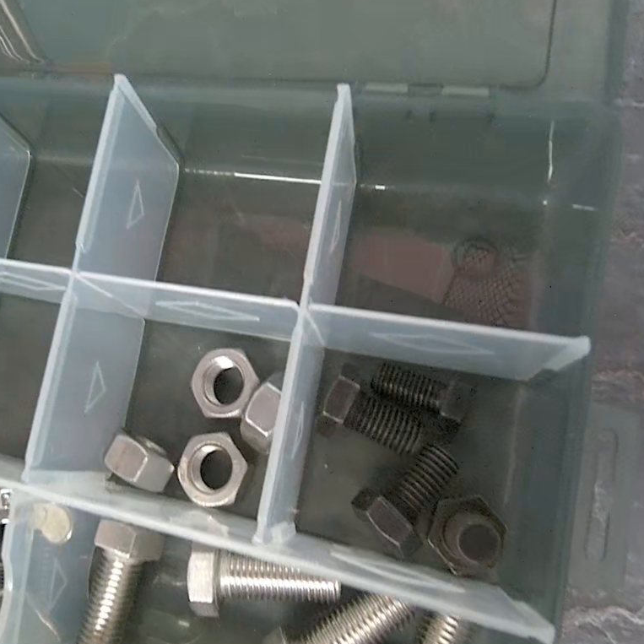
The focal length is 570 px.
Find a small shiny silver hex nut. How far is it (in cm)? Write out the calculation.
Location: (134, 458)
Edge pixels: (110, 447), (170, 478)
Span in the image = sqrt((170 - 110)**2 + (478 - 447)**2) = 68 px
Physical span ~ 2.3 cm
Distance = focal length * physical span / span in the image = 570 * 2.3 / 68 = 19.3 cm
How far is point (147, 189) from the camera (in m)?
0.212
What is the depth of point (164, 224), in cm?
22.9
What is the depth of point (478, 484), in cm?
18.8
